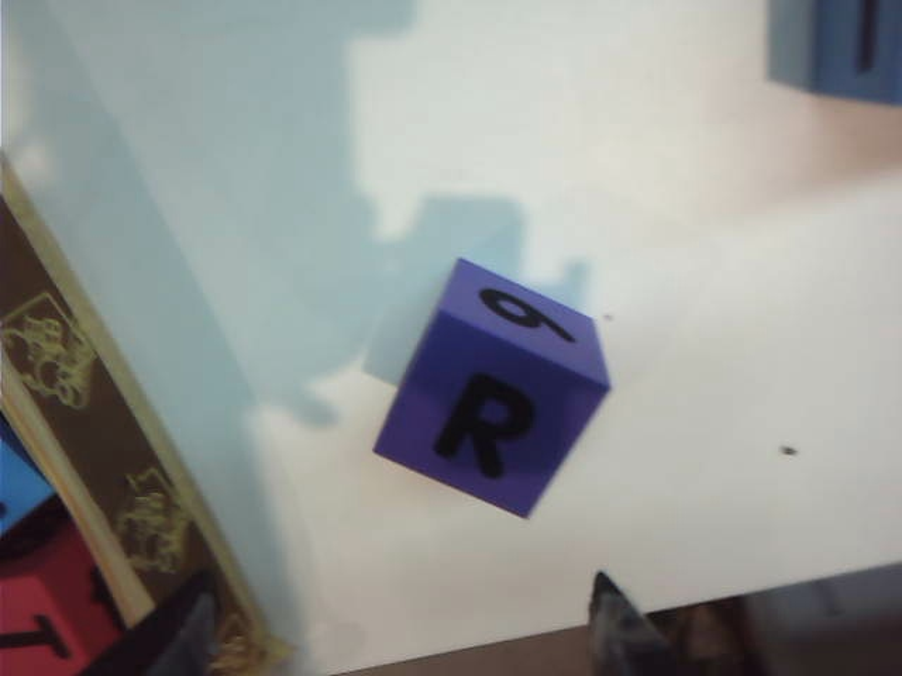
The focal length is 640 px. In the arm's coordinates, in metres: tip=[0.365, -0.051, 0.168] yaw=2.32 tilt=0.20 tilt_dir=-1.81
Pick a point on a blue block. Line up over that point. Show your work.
Blue block: at (23, 486)
Where the gripper would land: (463, 378)
Error right in the image ≈ -0.143 m
Error up in the image ≈ -0.049 m
Image right, in the arm's axes = (cos(yaw), sin(yaw)) = (cos(2.32), sin(2.32)) = (-0.681, 0.732)
Image up, in the arm's axes = (-sin(yaw), cos(yaw)) = (-0.732, -0.681)
Move = error right · image right + error up · image up = -0.143 · (-0.681, 0.732) + (-0.049) · (-0.732, -0.681) = (0.133, -0.071) m
Target = tip + move = (0.365, -0.051) + (0.133, -0.071) = (0.498, -0.122) m
Length of the move = √(0.133² + (-0.071)²) = 0.151 m
Lined up before the move (within 0.02 m)? 0.151 ≥ 0.02, so no
